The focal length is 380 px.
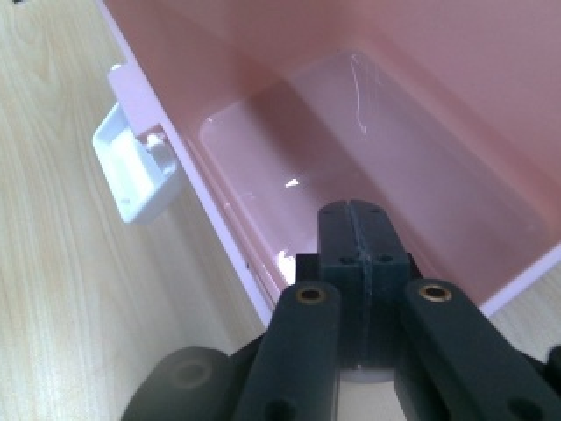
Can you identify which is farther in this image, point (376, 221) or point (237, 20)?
point (237, 20)

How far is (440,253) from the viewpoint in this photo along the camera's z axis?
0.674 ft

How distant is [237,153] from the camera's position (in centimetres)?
26.1

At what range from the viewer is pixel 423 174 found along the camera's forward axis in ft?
0.75

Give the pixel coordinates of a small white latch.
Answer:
(132,171)

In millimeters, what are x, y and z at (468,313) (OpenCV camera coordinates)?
(32, 18, 63)

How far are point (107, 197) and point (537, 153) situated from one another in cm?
27.0

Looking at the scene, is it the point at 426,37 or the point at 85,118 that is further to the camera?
the point at 85,118

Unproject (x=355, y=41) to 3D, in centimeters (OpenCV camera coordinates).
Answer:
(5.6, -12.7, 28.2)

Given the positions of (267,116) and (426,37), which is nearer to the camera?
(426,37)

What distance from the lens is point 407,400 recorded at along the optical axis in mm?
72

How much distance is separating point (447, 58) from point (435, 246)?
115 millimetres

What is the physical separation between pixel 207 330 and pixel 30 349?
0.10m

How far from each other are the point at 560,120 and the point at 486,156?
4.8 centimetres

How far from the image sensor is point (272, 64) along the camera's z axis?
0.892ft

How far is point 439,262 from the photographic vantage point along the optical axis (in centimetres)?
20.3

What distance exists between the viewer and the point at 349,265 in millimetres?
80

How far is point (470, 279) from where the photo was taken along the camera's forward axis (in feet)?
0.64
